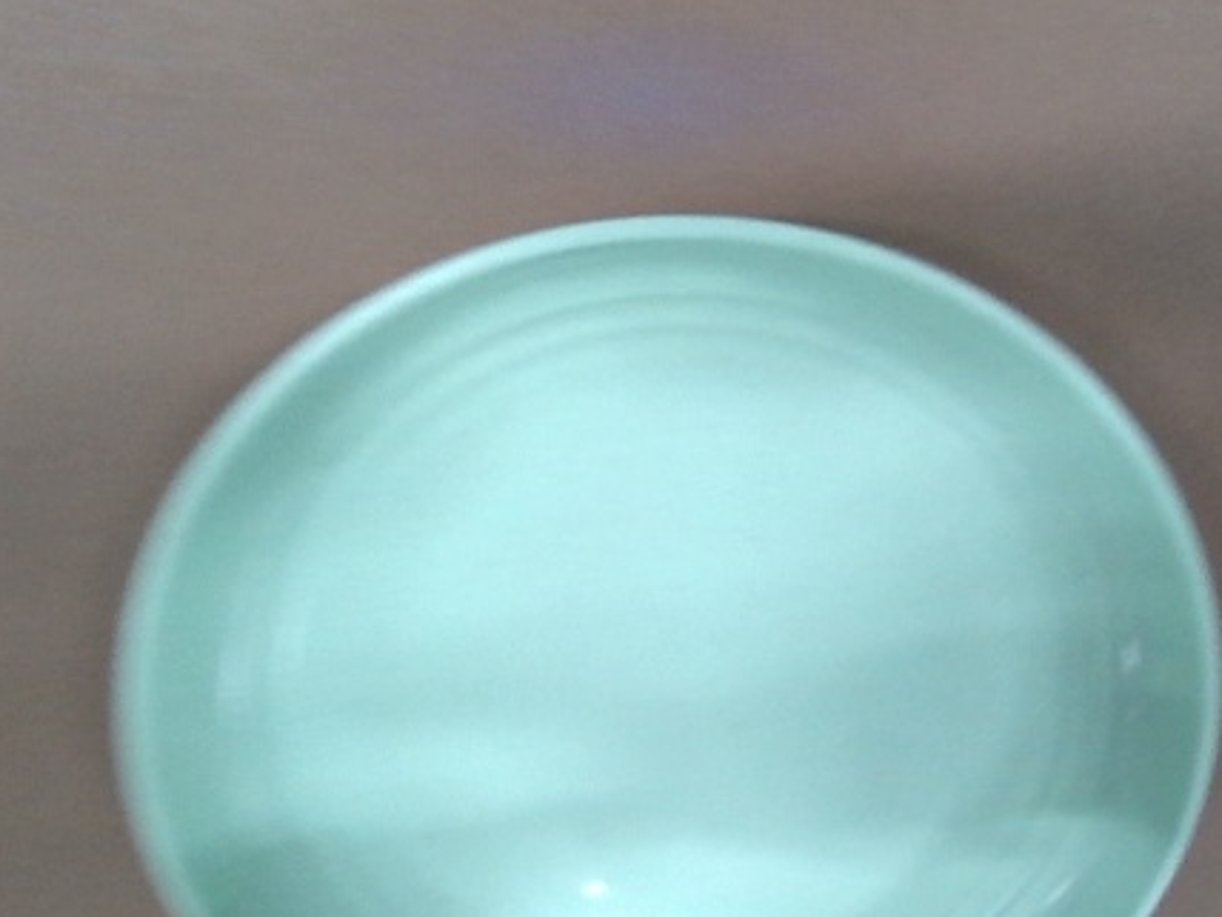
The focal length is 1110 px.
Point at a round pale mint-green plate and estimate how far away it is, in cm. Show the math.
Pixel: (669, 584)
Endpoints: (119, 668), (1218, 641)
Size in pixels = √((1218 - 119)² + (668 - 641)²) = 1099 px
Actual size ≈ 19.0 cm
Distance from the camera = focal length × actual size / size in pixels = 1110 × 19.0 / 1099 = 19.2 cm
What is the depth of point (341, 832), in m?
0.224
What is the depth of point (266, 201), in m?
0.180
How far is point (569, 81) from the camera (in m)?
0.177
